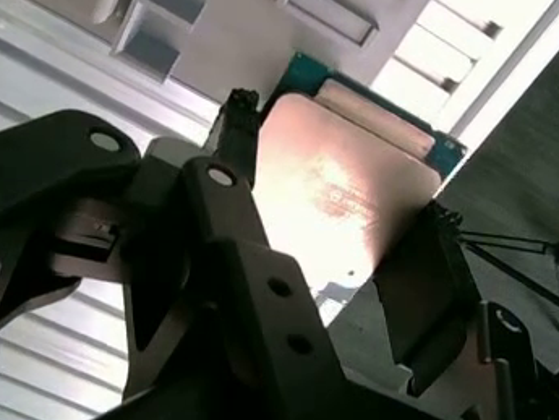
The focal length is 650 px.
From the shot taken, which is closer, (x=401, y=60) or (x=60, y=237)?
(x=60, y=237)

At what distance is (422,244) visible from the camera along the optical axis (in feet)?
0.473

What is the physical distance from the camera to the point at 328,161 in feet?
0.465

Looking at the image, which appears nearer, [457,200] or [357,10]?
[357,10]

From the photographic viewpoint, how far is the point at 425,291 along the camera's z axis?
0.135 m

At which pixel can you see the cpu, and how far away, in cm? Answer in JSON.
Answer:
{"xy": [336, 185], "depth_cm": 14.5}

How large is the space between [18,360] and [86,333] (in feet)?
0.238

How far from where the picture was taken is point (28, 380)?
1.790 feet

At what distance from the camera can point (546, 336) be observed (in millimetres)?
1603

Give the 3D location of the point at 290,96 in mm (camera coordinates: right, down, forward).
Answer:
(2, -23, 134)

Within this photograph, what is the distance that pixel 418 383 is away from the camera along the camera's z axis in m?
0.125

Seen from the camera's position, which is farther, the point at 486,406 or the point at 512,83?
the point at 512,83

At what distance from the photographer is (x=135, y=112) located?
0.410m

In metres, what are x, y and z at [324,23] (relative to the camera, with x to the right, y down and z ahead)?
(0.025, -0.103, 0.358)

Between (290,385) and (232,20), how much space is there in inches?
12.84

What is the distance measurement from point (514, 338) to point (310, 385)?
0.053 metres

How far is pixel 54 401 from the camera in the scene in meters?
0.558

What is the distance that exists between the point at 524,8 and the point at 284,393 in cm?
35.3
